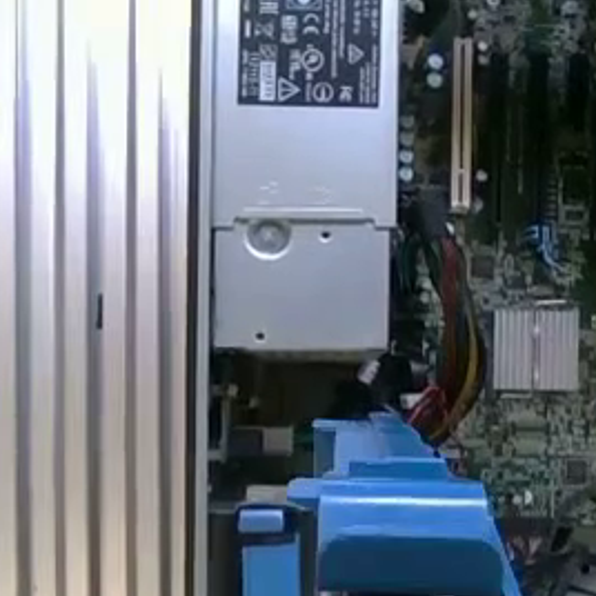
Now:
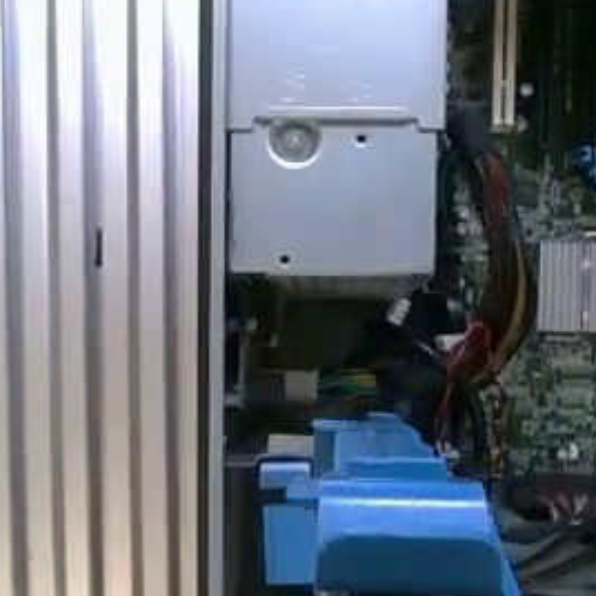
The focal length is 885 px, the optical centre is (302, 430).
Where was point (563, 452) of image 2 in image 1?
[518, 498]
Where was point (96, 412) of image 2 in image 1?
[96, 461]
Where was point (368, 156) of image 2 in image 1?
[331, 250]
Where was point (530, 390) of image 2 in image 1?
[488, 441]
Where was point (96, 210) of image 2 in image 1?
[98, 280]
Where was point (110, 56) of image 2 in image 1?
[111, 142]
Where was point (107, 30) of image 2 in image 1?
[109, 119]
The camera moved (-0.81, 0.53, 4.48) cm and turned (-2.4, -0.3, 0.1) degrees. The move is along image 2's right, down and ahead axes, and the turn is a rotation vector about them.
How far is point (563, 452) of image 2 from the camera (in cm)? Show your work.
In image 1: (518, 498)
Lens distortion: small
With the camera's turn undone = (518, 498) rotated by (2.4, 0.3, -0.1) degrees = (522, 460)
Shift in x = 522 - 563 = -41 px
Pixels from centre = 522 - 302 = 220 px
Depth = (focal length · move right - pixels from centre · move ahead) / shift = (885 · (-0.81) - 220 · 4.48) / (-41) = (-716.85 - 985.6) / (-41) = -1702.45 / (-41) = 41.5 cm
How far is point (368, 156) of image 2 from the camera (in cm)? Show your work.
In image 1: (331, 250)
Lens distortion: small
With the camera's turn undone = (331, 250) rotated by (2.4, 0.3, -0.1) degrees = (336, 211)
Shift in y = 211 - 156 = 55 px
Pixels from centre = 211 - 430 = -219 px
Depth = (focal length · move down - pixels from centre · move ahead) / shift = (885 · 0.53 - (-219) · 4.48) / 55 = (469.05 - (-981.12)) / 55 = 1450.17 / 55 = 26.4 cm
